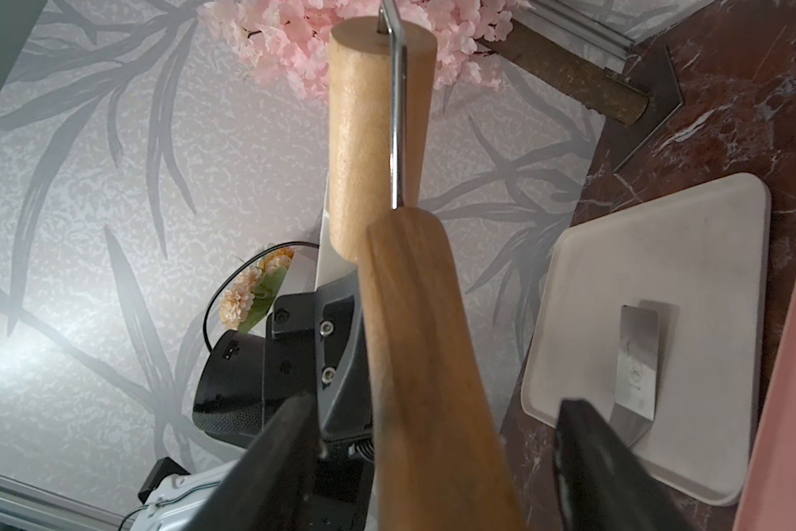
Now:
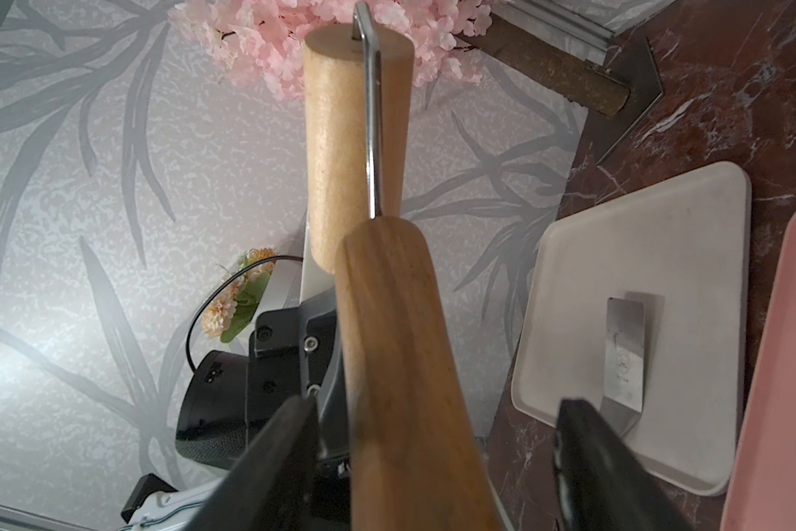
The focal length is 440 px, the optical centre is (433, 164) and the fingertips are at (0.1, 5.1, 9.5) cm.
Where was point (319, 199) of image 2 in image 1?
[340, 188]
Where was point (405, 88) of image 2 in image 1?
[427, 87]
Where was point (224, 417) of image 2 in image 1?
[241, 392]
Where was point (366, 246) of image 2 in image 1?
[389, 235]
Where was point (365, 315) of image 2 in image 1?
[388, 301]
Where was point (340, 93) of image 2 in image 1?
[365, 85]
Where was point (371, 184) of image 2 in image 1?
[393, 175]
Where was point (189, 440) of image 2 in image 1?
[205, 413]
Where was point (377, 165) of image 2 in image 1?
[400, 157]
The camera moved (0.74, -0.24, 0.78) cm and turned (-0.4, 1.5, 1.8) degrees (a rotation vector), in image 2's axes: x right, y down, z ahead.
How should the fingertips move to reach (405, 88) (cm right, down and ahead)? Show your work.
In image 1: (427, 87)
Lens distortion: small
Without the rotation = (427, 87) rotated by (0.4, -1.5, -1.8) degrees = (413, 84)
Parallax in x = 413 - 405 = 8 px, too small to triangulate
Depth by eye ≈ 15.7 cm
Right of the camera ≈ -1.0 cm
Down from the camera ≈ -2.5 cm
From the fingertips = (right, down, depth) - fingertips = (-1.0, -2.5, 15.7) - (0.1, 5.1, 9.5) = (-1.1, -7.6, 6.2) cm
If I closed now, would that point be between the fingertips? no
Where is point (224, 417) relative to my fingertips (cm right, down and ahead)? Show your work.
In image 1: (241, 392)
Lens distortion: small, but non-square pixels can throw off triangulation
Depth by eye ≈ 25.9 cm
Right of the camera ≈ -12.3 cm
Down from the camera ≈ 13.9 cm
From the fingertips = (right, down, depth) - fingertips = (-12.3, 13.9, 25.9) - (0.1, 5.1, 9.5) = (-12.4, 8.8, 16.4) cm
If I closed now, would that point be between the fingertips? no
